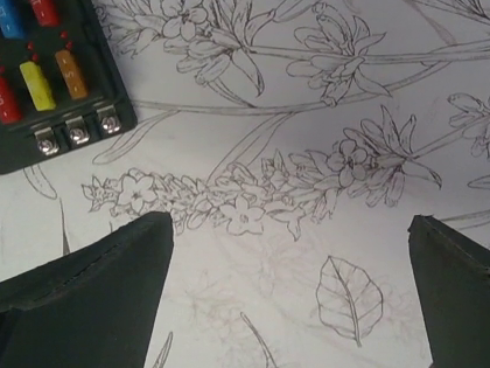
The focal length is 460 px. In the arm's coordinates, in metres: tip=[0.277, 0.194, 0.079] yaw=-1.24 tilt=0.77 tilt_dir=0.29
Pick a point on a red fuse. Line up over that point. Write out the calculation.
Red fuse: at (41, 0)
Where the gripper would land: (280, 191)
Offset right in the image ≈ -0.092 m
Offset up in the image ≈ 0.080 m
Image right, in the arm's axes = (cos(yaw), sin(yaw)) = (cos(-1.24), sin(-1.24)) = (0.325, -0.946)
Image up, in the arm's axes = (-sin(yaw), cos(yaw)) = (0.946, 0.325)
Move = offset right · image right + offset up · image up = -0.092 · (0.325, -0.946) + 0.080 · (0.946, 0.325) = (0.046, 0.113) m
Target = tip + move = (0.277, 0.194) + (0.046, 0.113) = (0.323, 0.307) m
Distance to move = √(0.046² + 0.113²) = 0.122 m
Lined up before the move (within 0.02 m)? 0.122 ≥ 0.02, so no
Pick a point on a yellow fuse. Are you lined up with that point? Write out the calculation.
Yellow fuse: at (39, 85)
Where the gripper would land: (280, 191)
Offset right in the image ≈ -0.096 m
Offset up in the image ≈ 0.048 m
Image right, in the arm's axes = (cos(yaw), sin(yaw)) = (cos(-1.24), sin(-1.24)) = (0.325, -0.946)
Image up, in the arm's axes = (-sin(yaw), cos(yaw)) = (0.946, 0.325)
Move = offset right · image right + offset up · image up = -0.096 · (0.325, -0.946) + 0.048 · (0.946, 0.325) = (0.014, 0.106) m
Target = tip + move = (0.277, 0.194) + (0.014, 0.106) = (0.291, 0.300) m
Distance to move = √(0.014² + 0.106²) = 0.107 m
Lined up (within 0.02 m)? 0.107 ≥ 0.02, so no
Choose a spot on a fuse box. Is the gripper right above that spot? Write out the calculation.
Fuse box: at (12, 26)
Where the gripper would land: (280, 191)
Offset right in the image ≈ -0.104 m
Offset up in the image ≈ 0.071 m
Image right, in the arm's axes = (cos(yaw), sin(yaw)) = (cos(-1.24), sin(-1.24)) = (0.325, -0.946)
Image up, in the arm's axes = (-sin(yaw), cos(yaw)) = (0.946, 0.325)
Move = offset right · image right + offset up · image up = -0.104 · (0.325, -0.946) + 0.071 · (0.946, 0.325) = (0.033, 0.121) m
Target = tip + move = (0.277, 0.194) + (0.033, 0.121) = (0.310, 0.315) m
Distance to move = √(0.033² + 0.121²) = 0.125 m
Lined up (within 0.02 m)? 0.125 ≥ 0.02, so no
